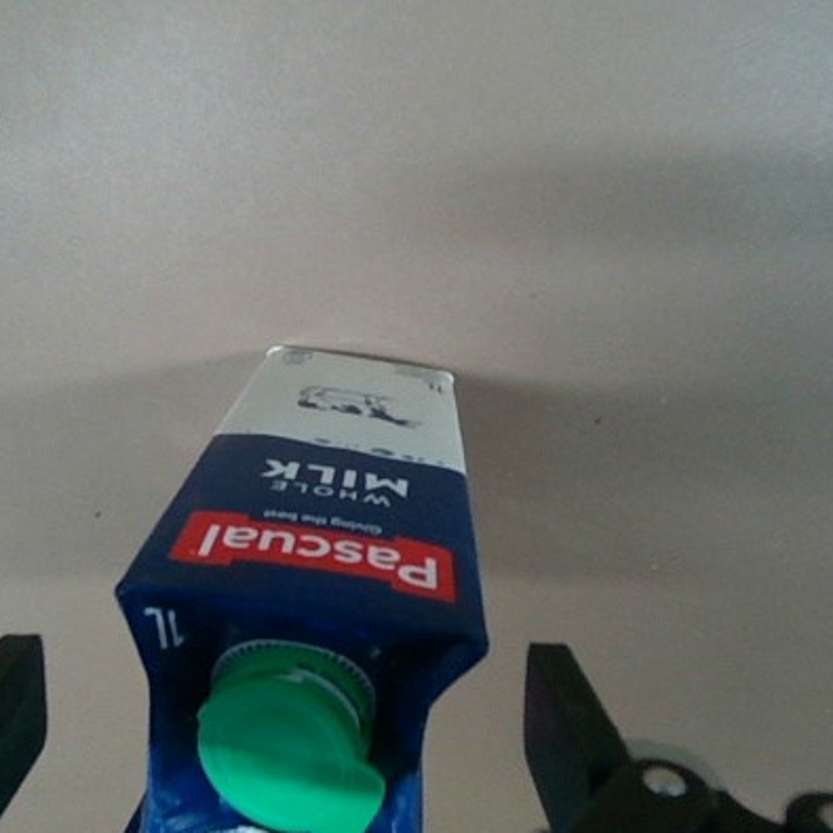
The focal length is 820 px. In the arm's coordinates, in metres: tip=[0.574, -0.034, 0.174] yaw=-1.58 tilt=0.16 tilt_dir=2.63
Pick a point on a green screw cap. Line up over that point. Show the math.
Green screw cap: pixel (283, 745)
Going straight down, the gripper lands at: (286, 687)
Gap right in the picture ≈ 0.002 m
Gap up in the picture ≈ 0.001 m
Picture right, in the arm's axes = (cos(yaw), sin(yaw)) = (cos(-1.58), sin(-1.58)) = (-0.009, -1.000)
Picture up, in the arm's axes = (-sin(yaw), cos(yaw)) = (1.000, -0.009)
Move = gap right × picture right + gap up × picture up = 0.002 × (-0.009, -1.000) + 0.001 × (1.000, -0.009) = (0.001, -0.002) m
Goal = tip + move = (0.574, -0.034) + (0.001, -0.002) = (0.575, -0.036) m
Distance to move = √(0.001² + (-0.002)²) = 0.002 m
Lined up before moving (within 0.02 m)? 0.002 < 0.02, so yes
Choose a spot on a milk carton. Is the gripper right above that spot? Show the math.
Milk carton: pixel (313, 580)
Going straight down, the gripper lands at: (286, 687)
Gap right in the picture ≈ 0.006 m
Gap up in the picture ≈ 0.023 m
Picture right, in the arm's axes = (cos(yaw), sin(yaw)) = (cos(-1.58), sin(-1.58)) = (-0.009, -1.000)
Picture up, in the arm's axes = (-sin(yaw), cos(yaw)) = (1.000, -0.009)
Move = gap right × picture right + gap up × picture up = 0.006 × (-0.009, -1.000) + 0.023 × (1.000, -0.009) = (0.023, -0.006) m
Goal = tip + move = (0.574, -0.034) + (0.023, -0.006) = (0.597, -0.040) m
Distance to move = √(0.023² + (-0.006)²) = 0.024 m
Lined up (within 0.02 m)? 0.024 ≥ 0.02, so no
